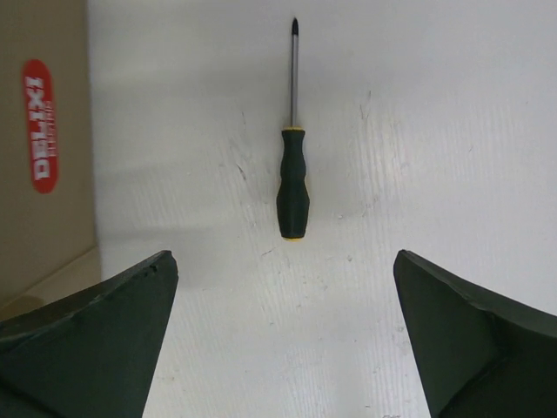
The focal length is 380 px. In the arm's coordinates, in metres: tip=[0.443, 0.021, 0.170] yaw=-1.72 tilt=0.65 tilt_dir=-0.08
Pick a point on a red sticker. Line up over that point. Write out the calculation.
Red sticker: pixel (36, 74)
Where the gripper would land: (297, 196)
Gap right in the image ≈ -0.148 m
Gap up in the image ≈ 0.079 m
Image right, in the arm's axes = (cos(yaw), sin(yaw)) = (cos(-1.72), sin(-1.72)) = (-0.149, -0.989)
Image up, in the arm's axes = (-sin(yaw), cos(yaw)) = (0.989, -0.149)
Move = gap right × image right + gap up × image up = -0.148 × (-0.149, -0.989) + 0.079 × (0.989, -0.149) = (0.100, 0.135) m
New position = tip + move = (0.443, 0.021) + (0.100, 0.135) = (0.543, 0.156) m
Distance to move = √(0.100² + 0.135²) = 0.168 m
Lined up before the move (within 0.02 m)? 0.168 ≥ 0.02, so no
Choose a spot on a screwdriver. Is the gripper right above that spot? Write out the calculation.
Screwdriver: pixel (292, 199)
Where the gripper would land: (297, 196)
Gap right in the image ≈ -0.004 m
Gap up in the image ≈ -0.003 m
Image right, in the arm's axes = (cos(yaw), sin(yaw)) = (cos(-1.72), sin(-1.72)) = (-0.149, -0.989)
Image up, in the arm's axes = (-sin(yaw), cos(yaw)) = (0.989, -0.149)
Move = gap right × image right + gap up × image up = -0.004 × (-0.149, -0.989) + (-0.003) × (0.989, -0.149) = (-0.002, 0.004) m
New position = tip + move = (0.443, 0.021) + (-0.002, 0.004) = (0.441, 0.025) m
Distance to move = √((-0.002)² + 0.004²) = 0.004 m
Lined up (within 0.02 m)? 0.004 < 0.02, so yes
